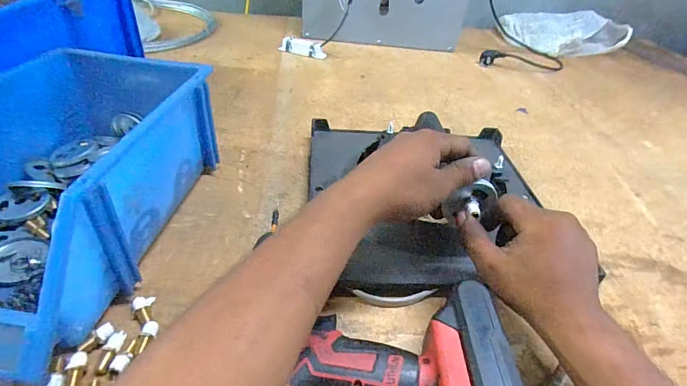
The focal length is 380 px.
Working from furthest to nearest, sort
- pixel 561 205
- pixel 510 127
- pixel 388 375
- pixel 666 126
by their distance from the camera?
pixel 666 126, pixel 510 127, pixel 561 205, pixel 388 375

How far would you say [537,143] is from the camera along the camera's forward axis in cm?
65.8

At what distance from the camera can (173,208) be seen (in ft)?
1.365

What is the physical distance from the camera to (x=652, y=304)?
399 millimetres

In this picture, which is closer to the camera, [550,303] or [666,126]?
[550,303]

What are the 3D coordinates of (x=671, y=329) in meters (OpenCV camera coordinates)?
(0.325, 0.136, 0.377)

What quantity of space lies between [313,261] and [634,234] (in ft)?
1.512

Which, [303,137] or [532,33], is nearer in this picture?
[303,137]

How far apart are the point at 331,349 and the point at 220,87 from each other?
589 millimetres

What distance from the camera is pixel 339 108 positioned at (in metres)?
0.692

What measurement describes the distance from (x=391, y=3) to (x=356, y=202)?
0.827 meters

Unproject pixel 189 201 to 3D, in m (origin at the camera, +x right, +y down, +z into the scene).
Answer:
(-0.184, 0.011, 0.454)

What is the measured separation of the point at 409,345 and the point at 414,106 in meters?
0.498

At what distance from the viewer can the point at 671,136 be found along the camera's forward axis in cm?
71.5

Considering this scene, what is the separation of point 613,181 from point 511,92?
31.8 centimetres

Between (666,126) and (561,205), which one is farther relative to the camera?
(666,126)

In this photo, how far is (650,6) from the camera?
1.233 metres

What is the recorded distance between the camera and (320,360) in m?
0.272

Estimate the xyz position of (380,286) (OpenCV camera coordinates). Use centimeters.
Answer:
(3.6, 9.3, 37.9)

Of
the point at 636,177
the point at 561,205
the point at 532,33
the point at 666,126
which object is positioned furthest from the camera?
the point at 532,33

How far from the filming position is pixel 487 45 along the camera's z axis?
1.100 metres

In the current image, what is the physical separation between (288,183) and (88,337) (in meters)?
0.271

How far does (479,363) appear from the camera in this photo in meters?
0.251
